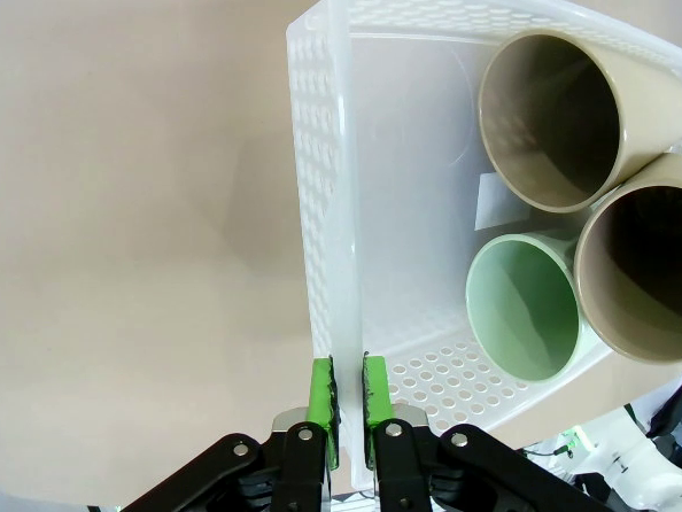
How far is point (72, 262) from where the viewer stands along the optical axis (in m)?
0.222

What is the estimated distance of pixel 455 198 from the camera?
0.785 feet

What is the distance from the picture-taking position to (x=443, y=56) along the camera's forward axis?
198 mm

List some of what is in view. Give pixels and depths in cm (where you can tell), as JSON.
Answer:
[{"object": "brown cup", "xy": [566, 107]}, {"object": "mint green cup", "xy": [522, 307], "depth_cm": 24.3}, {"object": "basket", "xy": [334, 209], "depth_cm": 11.8}]

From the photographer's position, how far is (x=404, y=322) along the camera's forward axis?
0.831ft

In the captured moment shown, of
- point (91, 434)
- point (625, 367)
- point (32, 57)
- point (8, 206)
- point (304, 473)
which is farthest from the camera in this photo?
point (625, 367)

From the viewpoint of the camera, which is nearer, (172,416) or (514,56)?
(514,56)

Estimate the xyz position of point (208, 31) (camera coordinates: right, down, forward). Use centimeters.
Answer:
(-6.8, -11.6, 18.6)

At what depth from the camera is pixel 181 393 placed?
0.284 metres

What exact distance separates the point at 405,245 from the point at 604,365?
340mm

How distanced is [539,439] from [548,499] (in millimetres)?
448

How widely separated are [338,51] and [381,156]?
0.374 feet

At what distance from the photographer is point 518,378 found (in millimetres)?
218

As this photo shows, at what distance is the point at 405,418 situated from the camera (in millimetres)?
111

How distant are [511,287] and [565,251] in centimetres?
6.0

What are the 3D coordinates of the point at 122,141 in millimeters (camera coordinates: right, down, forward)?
(-120, -63, 201)

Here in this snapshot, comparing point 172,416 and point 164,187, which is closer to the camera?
point 164,187

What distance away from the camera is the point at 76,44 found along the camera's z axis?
0.170 m
